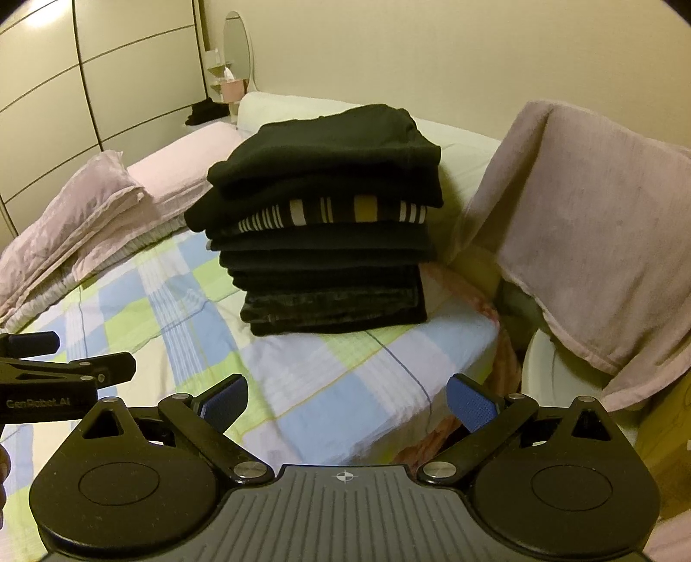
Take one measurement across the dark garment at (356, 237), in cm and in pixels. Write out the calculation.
True size ≈ 28.9 cm
Endpoints: (233, 236), (429, 238)
Apparent size = √((429 - 233)² + (238 - 236)²) = 196 px
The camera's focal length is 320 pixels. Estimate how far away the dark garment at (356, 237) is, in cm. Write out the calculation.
Depth = focal length · true size / apparent size = 320 · 28.9 / 196 = 47.2 cm
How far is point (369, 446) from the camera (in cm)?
43.4
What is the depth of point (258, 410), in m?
0.47
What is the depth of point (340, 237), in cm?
45.4
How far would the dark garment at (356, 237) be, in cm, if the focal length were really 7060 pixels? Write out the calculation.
Depth = focal length · true size / apparent size = 7060 · 28.9 / 196 = 1041.0 cm
